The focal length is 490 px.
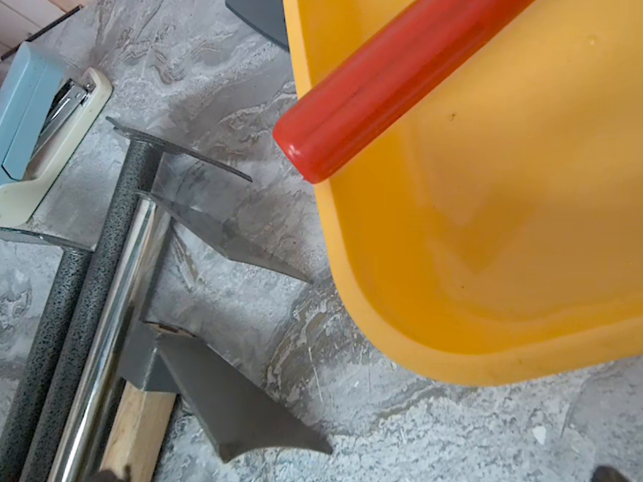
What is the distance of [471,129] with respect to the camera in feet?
0.751

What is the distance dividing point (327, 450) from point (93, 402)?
152 millimetres

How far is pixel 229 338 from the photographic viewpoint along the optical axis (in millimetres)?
292

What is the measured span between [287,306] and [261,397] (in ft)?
0.151

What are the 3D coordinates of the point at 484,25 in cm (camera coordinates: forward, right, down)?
(15.4, 5.4, -6.6)

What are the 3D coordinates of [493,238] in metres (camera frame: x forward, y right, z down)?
(0.209, 0.076, -0.001)

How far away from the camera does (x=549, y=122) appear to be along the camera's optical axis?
8.18 inches

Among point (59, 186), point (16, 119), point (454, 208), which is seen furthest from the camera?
point (59, 186)

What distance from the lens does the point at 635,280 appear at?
0.174 metres

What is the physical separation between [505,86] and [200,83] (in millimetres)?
237

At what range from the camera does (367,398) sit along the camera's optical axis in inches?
9.11

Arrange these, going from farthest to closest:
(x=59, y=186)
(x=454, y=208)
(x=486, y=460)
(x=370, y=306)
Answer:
(x=59, y=186), (x=454, y=208), (x=486, y=460), (x=370, y=306)

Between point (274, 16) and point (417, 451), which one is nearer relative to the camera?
point (417, 451)

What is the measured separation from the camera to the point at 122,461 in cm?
27.6

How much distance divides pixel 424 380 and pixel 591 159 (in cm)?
11.3

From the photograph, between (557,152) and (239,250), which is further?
(239,250)

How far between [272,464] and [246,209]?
5.41 inches

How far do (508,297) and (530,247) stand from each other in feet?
0.072

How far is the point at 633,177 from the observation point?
0.183m

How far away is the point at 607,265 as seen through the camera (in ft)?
0.591

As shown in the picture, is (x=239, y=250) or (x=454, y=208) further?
(x=239, y=250)

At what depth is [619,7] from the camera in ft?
0.661

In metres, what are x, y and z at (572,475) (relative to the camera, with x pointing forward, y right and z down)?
(0.175, 0.092, 0.080)
